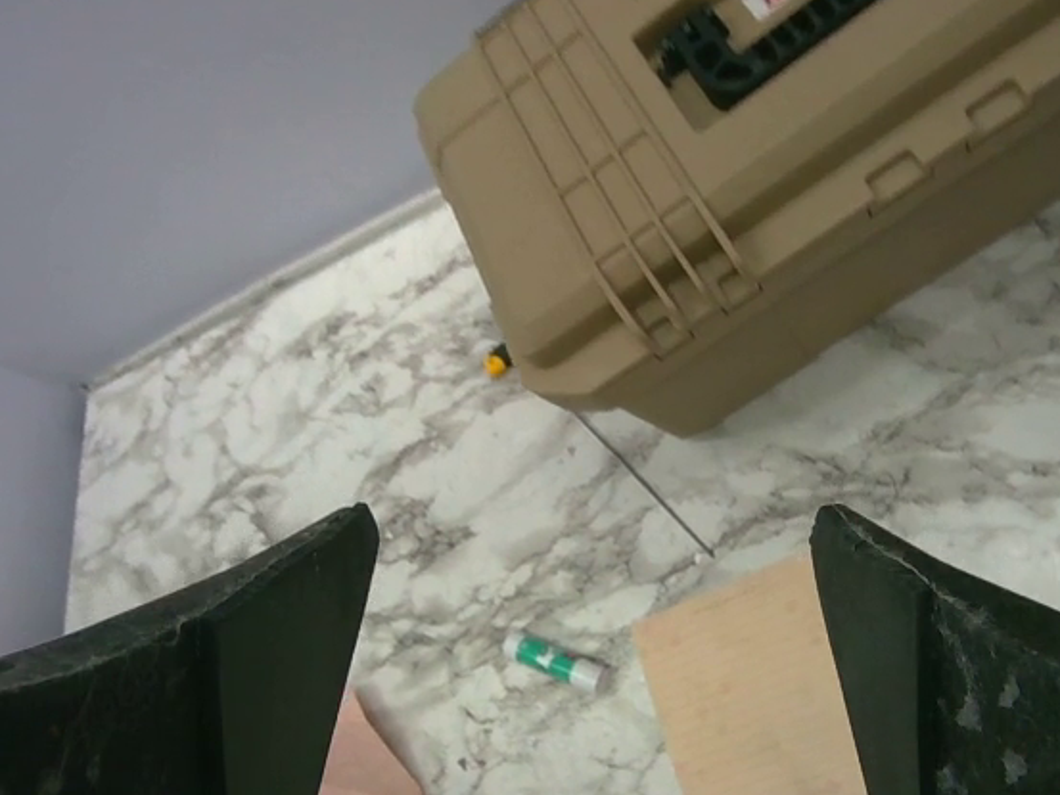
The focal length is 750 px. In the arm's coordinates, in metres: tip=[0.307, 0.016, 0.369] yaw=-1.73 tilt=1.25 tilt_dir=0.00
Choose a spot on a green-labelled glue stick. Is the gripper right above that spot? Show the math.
Green-labelled glue stick: at (539, 654)
Going straight down, the gripper lands at: (875, 631)
Error right in the image ≈ -0.226 m
Error up in the image ≈ -0.006 m
Image right, in the arm's axes = (cos(yaw), sin(yaw)) = (cos(-1.73), sin(-1.73)) = (-0.159, -0.987)
Image up, in the arm's axes = (-sin(yaw), cos(yaw)) = (0.987, -0.159)
Move = error right × image right + error up × image up = -0.226 × (-0.159, -0.987) + (-0.006) × (0.987, -0.159) = (0.030, 0.224) m
Target = tip + move = (0.307, 0.016) + (0.030, 0.224) = (0.337, 0.240) m
Length of the move = √(0.030² + 0.224²) = 0.226 m
Lined up (within 0.02 m)? 0.226 ≥ 0.02, so no
